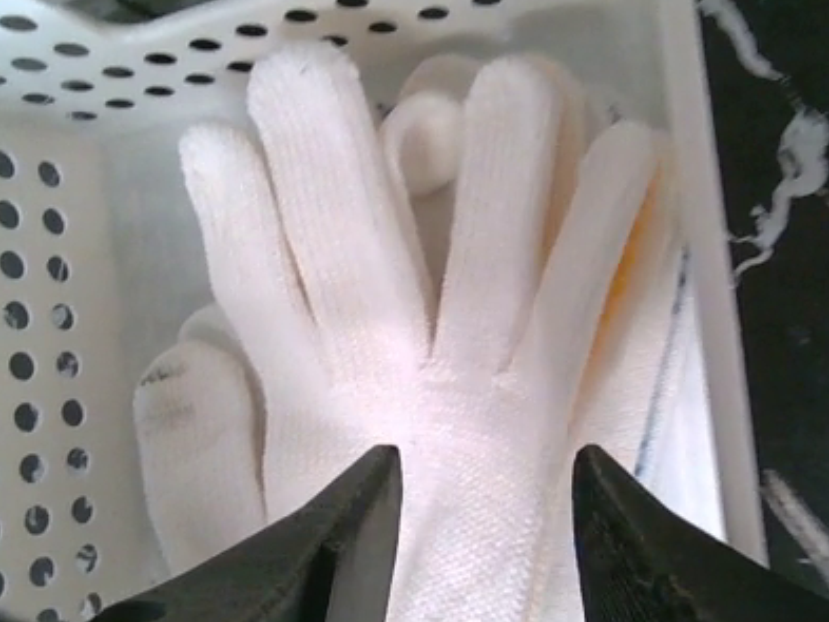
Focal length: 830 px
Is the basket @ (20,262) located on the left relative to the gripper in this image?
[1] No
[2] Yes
[2]
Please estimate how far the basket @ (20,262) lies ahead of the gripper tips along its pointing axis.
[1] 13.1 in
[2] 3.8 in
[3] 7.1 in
[2]
